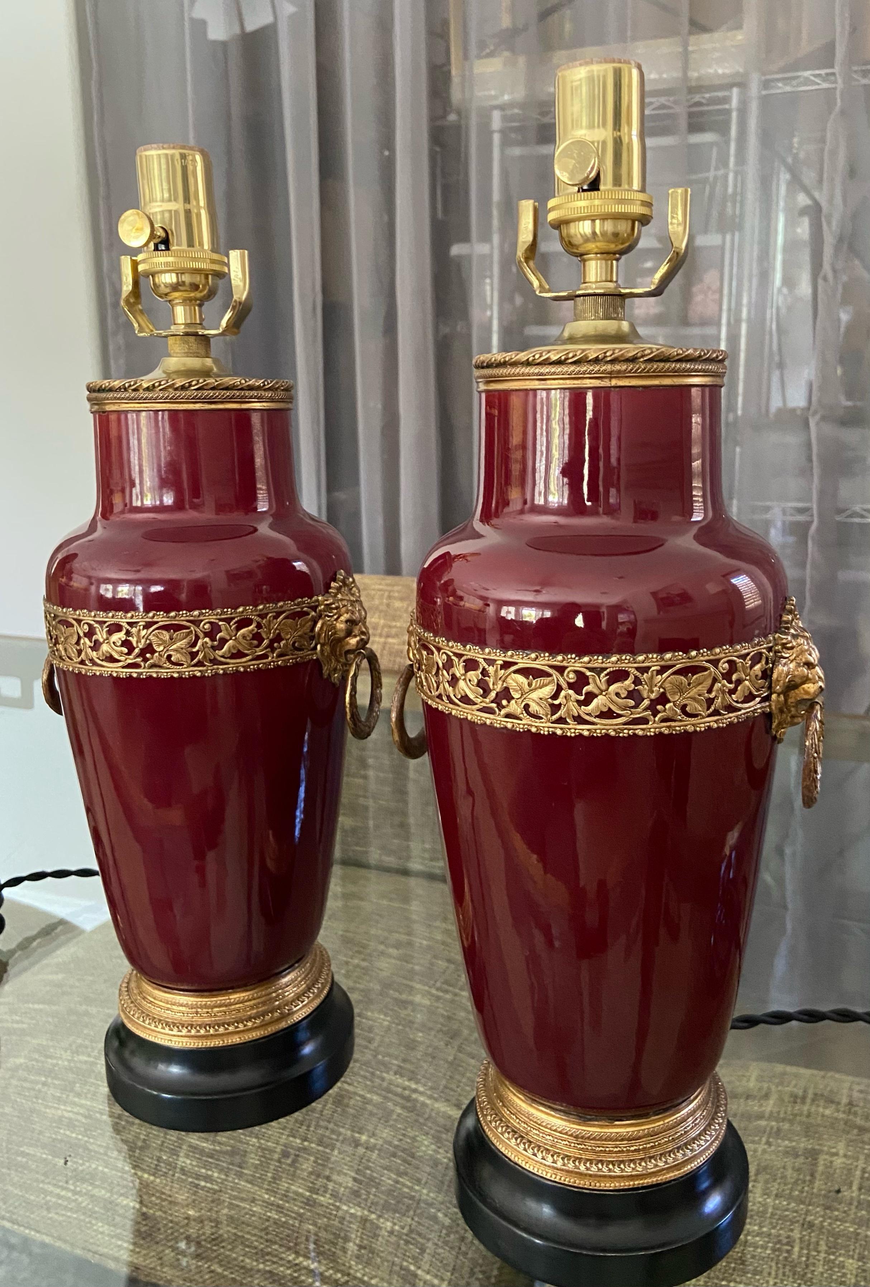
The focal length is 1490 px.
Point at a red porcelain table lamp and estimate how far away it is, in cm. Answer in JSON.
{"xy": [206, 701], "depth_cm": 63.6}
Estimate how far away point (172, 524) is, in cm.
64.1
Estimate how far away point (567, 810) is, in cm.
54.6
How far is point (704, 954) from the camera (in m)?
0.580
